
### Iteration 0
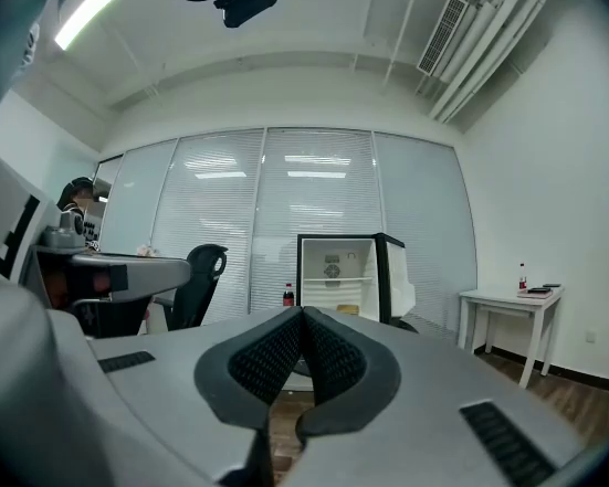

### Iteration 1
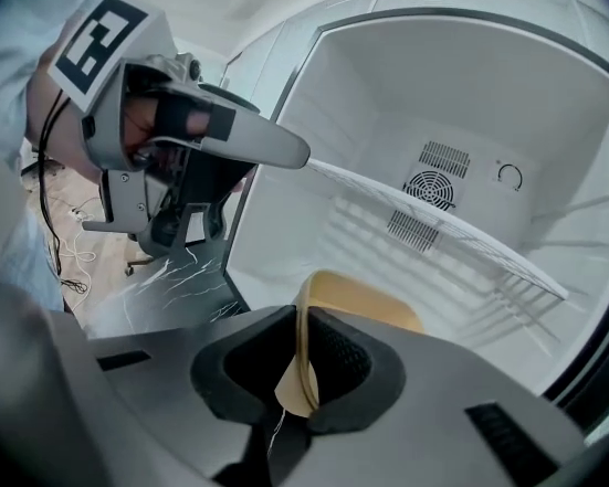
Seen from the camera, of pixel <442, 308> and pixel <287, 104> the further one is pixel <442, 308>.
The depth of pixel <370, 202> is 1 foot.
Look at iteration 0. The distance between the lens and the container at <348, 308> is 3 feet.
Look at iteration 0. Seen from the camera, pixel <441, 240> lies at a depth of 4 feet.
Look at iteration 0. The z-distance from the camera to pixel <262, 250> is 4 feet.
